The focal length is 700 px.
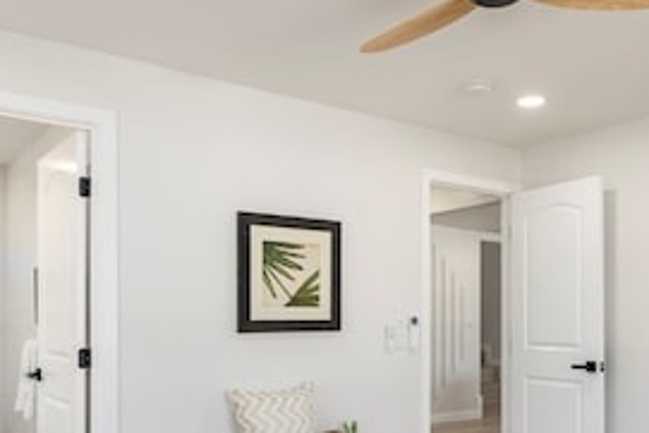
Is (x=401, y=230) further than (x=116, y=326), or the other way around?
(x=401, y=230)

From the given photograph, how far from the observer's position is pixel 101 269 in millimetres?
3408

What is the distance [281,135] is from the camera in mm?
4018

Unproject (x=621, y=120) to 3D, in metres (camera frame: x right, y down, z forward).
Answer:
(1.85, -0.59, 4.27)

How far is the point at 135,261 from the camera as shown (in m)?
3.48

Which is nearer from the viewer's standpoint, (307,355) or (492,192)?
(307,355)

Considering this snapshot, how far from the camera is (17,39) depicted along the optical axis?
11.0 ft

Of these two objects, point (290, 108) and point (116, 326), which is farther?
point (290, 108)

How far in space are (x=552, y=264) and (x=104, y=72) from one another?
2856mm

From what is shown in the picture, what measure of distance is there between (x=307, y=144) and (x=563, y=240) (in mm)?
1765

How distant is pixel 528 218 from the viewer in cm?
475

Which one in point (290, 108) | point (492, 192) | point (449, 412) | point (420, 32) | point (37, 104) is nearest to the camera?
point (420, 32)

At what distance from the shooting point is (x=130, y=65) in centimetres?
361

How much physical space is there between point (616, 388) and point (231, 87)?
114 inches

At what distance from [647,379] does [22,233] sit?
442 centimetres

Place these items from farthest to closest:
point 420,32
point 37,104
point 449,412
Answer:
point 449,412
point 37,104
point 420,32

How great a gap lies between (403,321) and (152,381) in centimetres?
158

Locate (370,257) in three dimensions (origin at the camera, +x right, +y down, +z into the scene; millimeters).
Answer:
(289, 259, 4240)

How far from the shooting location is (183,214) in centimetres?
365

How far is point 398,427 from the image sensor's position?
4.18m

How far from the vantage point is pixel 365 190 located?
4282 millimetres

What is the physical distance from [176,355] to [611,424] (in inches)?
106

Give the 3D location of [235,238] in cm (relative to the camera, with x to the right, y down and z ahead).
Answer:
(-44, 13, 378)
